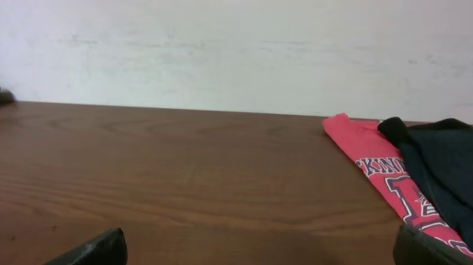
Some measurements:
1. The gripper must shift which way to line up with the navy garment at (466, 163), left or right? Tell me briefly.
To reach the navy garment at (466, 163), the hand has to go right.
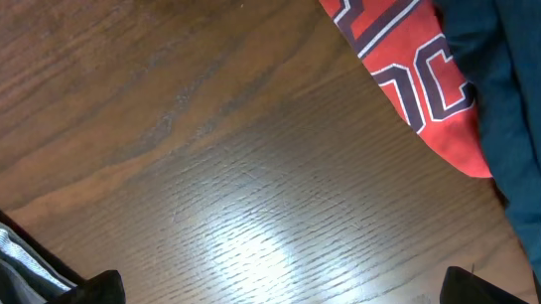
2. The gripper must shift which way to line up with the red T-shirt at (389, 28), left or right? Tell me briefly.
To reach the red T-shirt at (389, 28), the hand has to go right.
